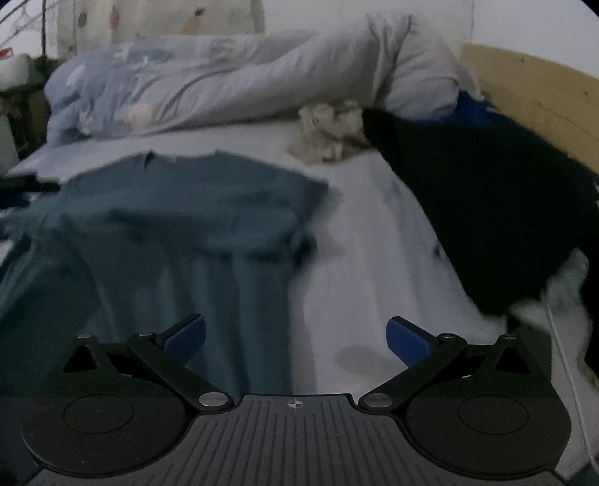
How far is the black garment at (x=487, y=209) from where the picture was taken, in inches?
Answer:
roughly 10.2 inches
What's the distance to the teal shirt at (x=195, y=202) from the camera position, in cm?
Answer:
roughly 36.3 centimeters
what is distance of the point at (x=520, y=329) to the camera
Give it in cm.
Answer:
roughly 22.9 centimeters
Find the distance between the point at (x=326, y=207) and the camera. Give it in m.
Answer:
roughly 0.399 meters
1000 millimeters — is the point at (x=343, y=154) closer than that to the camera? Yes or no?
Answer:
yes
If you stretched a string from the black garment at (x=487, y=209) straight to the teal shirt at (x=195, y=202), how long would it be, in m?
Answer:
roughly 0.365 meters
